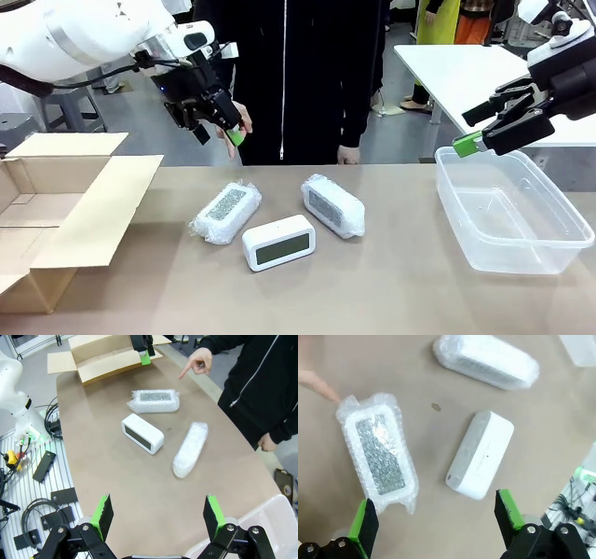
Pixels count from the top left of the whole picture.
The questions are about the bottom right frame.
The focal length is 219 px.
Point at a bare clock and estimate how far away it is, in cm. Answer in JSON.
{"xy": [480, 454], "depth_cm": 31.5}
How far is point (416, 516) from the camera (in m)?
0.369
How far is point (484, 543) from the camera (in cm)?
41.0
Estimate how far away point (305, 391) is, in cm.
31.0
